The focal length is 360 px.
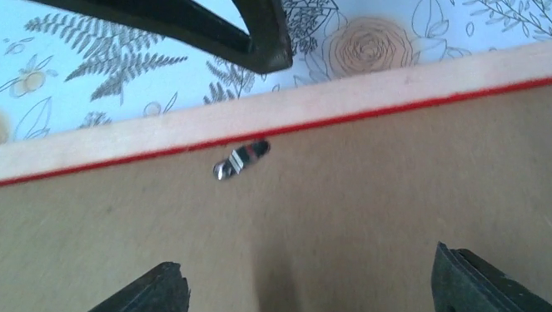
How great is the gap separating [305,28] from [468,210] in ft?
0.358

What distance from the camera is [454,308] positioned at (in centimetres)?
8.0

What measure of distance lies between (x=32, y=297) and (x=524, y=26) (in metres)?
0.235

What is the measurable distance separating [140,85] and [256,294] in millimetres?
113

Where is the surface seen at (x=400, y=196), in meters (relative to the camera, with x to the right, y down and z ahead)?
(0.046, 0.015, 0.129)

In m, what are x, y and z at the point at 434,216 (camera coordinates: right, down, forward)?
(0.057, 0.022, 0.124)

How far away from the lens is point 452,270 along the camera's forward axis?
8.0 centimetres

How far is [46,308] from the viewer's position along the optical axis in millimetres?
138

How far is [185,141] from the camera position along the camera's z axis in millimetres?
146

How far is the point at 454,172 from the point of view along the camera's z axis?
5.04 inches

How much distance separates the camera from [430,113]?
137 millimetres

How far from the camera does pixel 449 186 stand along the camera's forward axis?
127mm

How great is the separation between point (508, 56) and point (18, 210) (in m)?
0.206

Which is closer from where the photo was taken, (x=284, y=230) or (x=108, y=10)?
(x=108, y=10)

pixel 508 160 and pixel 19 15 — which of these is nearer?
pixel 508 160

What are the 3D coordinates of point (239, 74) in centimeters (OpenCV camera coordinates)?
(-1.7, -3.8, 16.9)

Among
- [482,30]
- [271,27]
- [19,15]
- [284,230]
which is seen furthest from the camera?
[19,15]

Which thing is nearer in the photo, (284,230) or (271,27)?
(271,27)

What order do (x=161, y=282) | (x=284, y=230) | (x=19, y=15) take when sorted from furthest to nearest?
(x=19, y=15) → (x=284, y=230) → (x=161, y=282)

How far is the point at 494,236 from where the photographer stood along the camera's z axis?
4.68 inches

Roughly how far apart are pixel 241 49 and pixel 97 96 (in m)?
0.093

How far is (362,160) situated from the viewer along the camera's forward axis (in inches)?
5.32

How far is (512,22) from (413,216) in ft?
0.351
